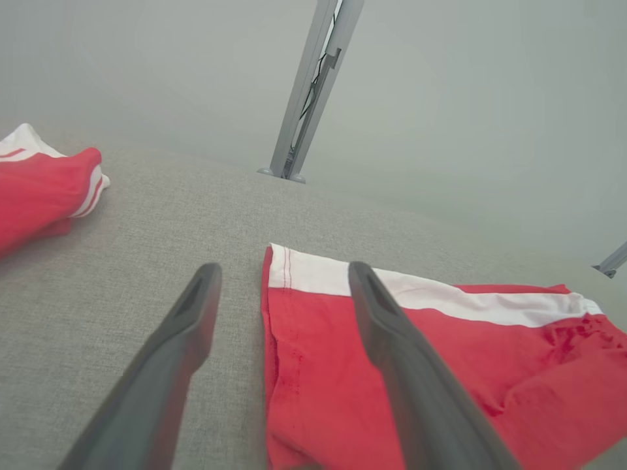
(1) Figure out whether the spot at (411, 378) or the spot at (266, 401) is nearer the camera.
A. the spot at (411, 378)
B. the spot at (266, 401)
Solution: A
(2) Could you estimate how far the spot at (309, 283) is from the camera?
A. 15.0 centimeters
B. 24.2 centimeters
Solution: B
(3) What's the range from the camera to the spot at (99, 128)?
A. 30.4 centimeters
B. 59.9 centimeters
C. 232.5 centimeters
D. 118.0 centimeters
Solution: B
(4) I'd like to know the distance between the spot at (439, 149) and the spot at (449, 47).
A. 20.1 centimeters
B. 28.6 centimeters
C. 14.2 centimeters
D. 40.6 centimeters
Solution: A
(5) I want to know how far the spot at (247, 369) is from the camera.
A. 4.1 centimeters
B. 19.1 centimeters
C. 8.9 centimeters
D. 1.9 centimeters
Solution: B
